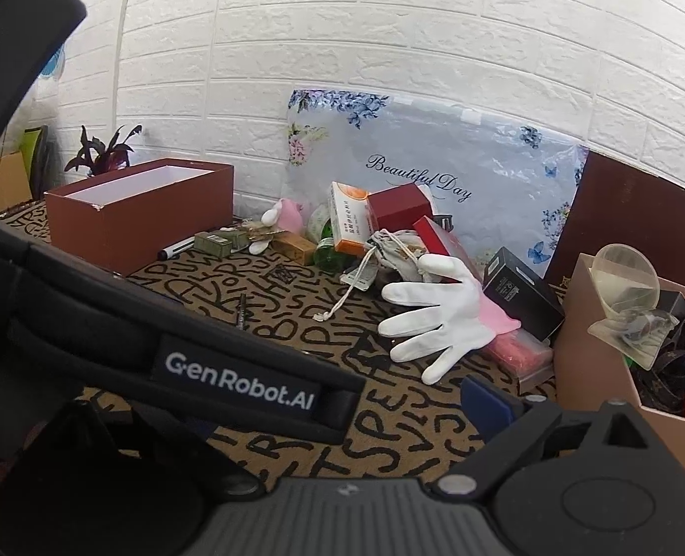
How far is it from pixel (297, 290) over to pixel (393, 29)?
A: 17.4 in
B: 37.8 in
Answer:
A
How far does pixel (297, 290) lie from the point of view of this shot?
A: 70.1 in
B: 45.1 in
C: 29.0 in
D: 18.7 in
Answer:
D
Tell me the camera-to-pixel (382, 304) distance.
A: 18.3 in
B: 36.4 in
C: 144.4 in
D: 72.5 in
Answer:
A
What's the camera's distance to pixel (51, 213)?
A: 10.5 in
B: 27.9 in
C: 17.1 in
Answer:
C
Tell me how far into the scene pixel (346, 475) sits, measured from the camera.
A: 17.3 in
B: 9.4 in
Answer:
B
